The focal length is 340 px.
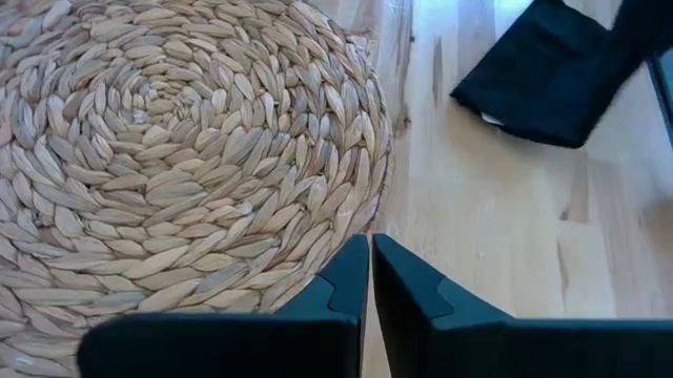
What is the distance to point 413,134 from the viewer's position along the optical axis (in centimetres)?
30.0

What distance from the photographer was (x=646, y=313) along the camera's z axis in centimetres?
26.5

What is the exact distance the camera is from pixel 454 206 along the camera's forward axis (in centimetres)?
27.7

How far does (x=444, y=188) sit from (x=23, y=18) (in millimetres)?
372

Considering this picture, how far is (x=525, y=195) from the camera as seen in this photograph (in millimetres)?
292

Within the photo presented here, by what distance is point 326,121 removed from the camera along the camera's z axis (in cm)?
28.3

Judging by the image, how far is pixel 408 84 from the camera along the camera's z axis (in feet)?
1.058

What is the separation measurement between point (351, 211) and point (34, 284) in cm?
21.0

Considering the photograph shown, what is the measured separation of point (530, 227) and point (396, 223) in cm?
11.5

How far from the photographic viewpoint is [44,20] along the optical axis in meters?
0.279

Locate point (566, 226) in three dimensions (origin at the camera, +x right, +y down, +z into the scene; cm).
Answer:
(19.2, 2.9, 28.6)

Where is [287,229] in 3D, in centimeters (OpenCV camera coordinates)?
(-3.8, 2.7, 24.7)

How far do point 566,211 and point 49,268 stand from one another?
0.390 metres

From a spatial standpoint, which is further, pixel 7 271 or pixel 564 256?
pixel 564 256

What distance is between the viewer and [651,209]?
0.307 metres

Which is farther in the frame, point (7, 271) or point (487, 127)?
point (487, 127)

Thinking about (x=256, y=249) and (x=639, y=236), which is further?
(x=639, y=236)

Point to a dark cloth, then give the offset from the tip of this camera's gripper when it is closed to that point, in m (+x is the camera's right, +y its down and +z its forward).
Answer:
[547,72], offset (0.204, -0.142, 0.238)
